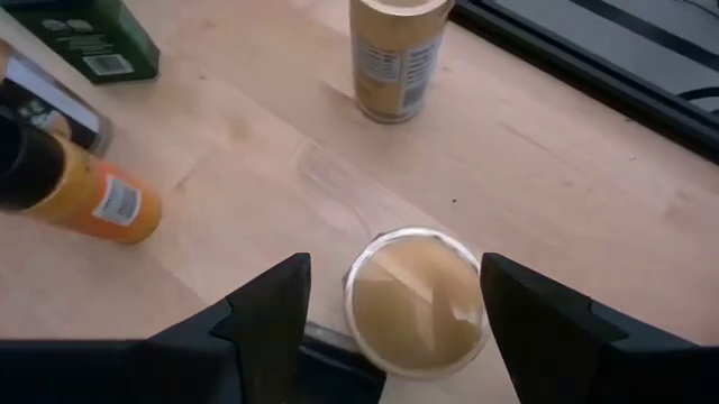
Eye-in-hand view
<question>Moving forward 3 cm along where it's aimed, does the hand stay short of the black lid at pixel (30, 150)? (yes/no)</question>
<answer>Yes.</answer>
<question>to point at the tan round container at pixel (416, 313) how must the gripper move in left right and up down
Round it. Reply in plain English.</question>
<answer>Needs 1 cm right and 3 cm down to point at the tan round container at pixel (416, 313).</answer>
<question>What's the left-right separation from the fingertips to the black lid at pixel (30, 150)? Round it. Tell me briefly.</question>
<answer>For the black lid at pixel (30, 150): 16 cm left.</answer>
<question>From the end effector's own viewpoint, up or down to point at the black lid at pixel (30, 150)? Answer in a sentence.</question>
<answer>Shift up, then it points at the black lid at pixel (30, 150).</answer>
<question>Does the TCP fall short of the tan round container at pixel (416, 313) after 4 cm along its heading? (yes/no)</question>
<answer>No.</answer>
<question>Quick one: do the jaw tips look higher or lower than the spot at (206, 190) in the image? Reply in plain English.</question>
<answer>The jaw tips are lower in the image.</answer>
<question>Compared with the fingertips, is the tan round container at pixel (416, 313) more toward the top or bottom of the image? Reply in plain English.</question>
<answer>The tan round container at pixel (416, 313) is nearer the bottom of the image than the fingertips.</answer>
